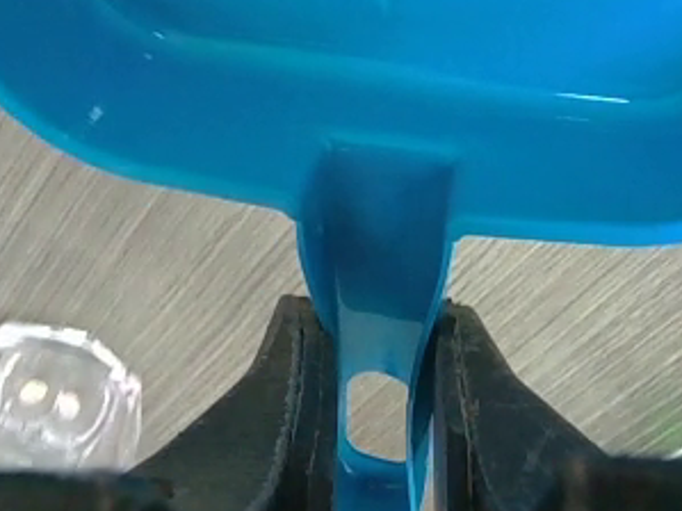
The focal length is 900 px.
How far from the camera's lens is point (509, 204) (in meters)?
0.11

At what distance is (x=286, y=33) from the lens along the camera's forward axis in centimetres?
11.9

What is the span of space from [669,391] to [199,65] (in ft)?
0.76

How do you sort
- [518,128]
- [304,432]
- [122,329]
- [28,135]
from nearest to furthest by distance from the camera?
1. [304,432]
2. [518,128]
3. [28,135]
4. [122,329]

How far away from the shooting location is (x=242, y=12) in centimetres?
11.8

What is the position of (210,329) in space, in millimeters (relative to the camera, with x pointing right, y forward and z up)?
(-42, 299, -24)

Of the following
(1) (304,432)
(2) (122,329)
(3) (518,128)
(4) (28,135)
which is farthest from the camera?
(2) (122,329)

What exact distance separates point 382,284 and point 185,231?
0.16m

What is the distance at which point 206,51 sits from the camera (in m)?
0.12

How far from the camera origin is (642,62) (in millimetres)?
109

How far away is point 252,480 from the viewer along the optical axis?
7.6cm

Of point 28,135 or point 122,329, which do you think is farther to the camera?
point 122,329

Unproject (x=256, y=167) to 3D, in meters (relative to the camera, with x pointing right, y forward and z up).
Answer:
(-0.010, 0.112, 0.011)

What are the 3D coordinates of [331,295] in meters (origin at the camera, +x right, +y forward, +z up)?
(-0.001, 0.123, -0.005)

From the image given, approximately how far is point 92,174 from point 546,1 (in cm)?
18.3

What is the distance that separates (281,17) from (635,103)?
47 mm

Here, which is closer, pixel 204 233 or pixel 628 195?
pixel 628 195

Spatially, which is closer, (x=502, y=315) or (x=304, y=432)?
(x=304, y=432)

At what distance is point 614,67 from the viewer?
0.11 meters

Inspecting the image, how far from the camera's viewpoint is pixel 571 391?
0.30 metres

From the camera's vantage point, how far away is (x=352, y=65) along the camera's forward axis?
0.391 feet

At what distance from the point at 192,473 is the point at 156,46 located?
6.5 cm
